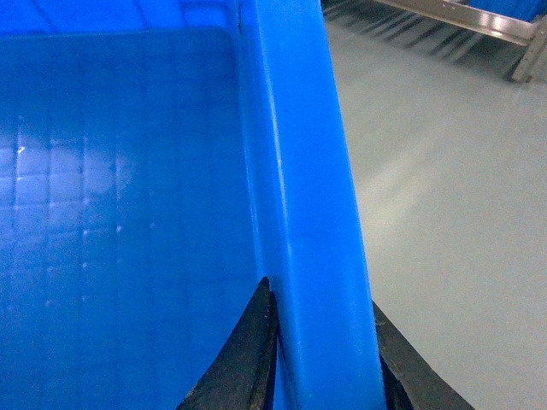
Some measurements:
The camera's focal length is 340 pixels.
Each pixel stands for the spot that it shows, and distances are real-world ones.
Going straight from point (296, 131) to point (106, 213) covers 7.3 inches.
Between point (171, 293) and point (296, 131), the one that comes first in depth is point (296, 131).
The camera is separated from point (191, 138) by 9.1 inches.
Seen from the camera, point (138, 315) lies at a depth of 8.0 inches.
